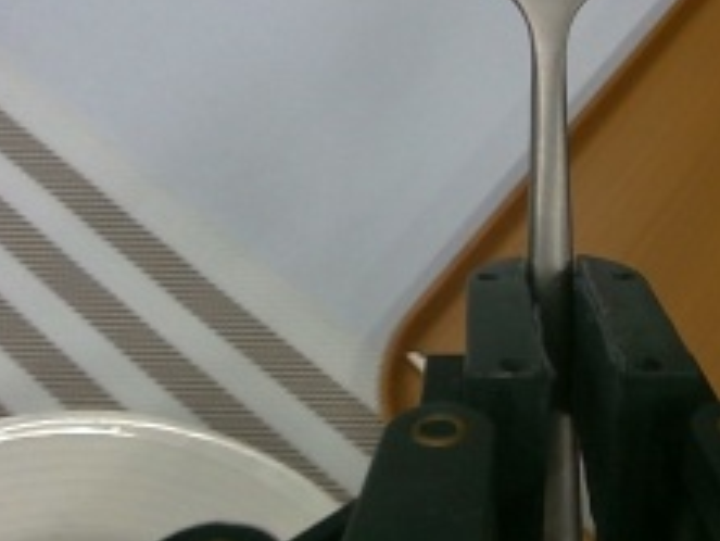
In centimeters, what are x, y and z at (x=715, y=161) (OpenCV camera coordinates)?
(12.0, -3.7, 22.3)

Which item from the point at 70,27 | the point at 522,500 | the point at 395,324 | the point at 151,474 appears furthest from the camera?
the point at 70,27

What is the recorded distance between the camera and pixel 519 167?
9.44 inches

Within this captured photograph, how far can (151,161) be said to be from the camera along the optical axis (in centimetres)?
26.4

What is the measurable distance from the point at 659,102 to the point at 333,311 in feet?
0.44

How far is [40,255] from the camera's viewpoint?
0.844ft

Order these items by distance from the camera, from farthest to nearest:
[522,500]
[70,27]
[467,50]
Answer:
1. [70,27]
2. [467,50]
3. [522,500]

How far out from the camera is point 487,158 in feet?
0.80

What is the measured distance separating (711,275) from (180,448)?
6.43 inches

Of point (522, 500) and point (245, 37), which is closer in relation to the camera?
point (522, 500)

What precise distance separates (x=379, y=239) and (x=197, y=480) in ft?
0.31

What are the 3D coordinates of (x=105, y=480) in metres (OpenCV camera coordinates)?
(-0.063, 0.054, 0.196)

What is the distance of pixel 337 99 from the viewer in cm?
26.1

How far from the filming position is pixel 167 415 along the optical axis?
9.08 inches

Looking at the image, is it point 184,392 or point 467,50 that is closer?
point 184,392

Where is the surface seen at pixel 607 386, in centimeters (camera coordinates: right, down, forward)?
(2.7, 1.3, 7.5)

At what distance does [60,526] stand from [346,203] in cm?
12.3

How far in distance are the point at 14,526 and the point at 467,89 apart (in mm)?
189

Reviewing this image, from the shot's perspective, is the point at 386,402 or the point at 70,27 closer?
the point at 386,402

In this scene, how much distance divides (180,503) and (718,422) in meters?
0.15

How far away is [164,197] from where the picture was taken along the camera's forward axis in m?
0.26

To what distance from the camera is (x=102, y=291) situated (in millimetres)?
249

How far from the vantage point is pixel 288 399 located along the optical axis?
22.6 cm
